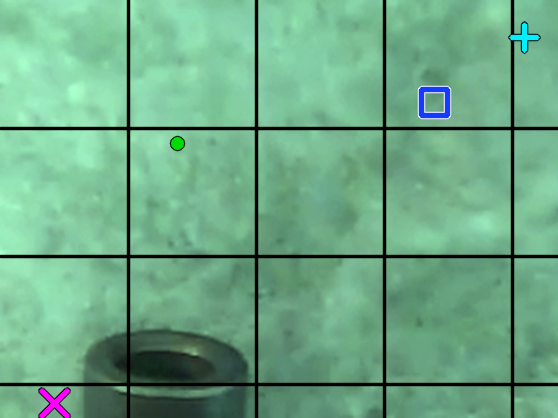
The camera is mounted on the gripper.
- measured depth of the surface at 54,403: 5.0 in
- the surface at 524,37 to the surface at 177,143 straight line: 1.7 in
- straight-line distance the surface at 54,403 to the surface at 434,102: 2.5 in
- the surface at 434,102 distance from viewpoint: 4.8 in
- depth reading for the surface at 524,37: 4.8 in
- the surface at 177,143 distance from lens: 4.8 in
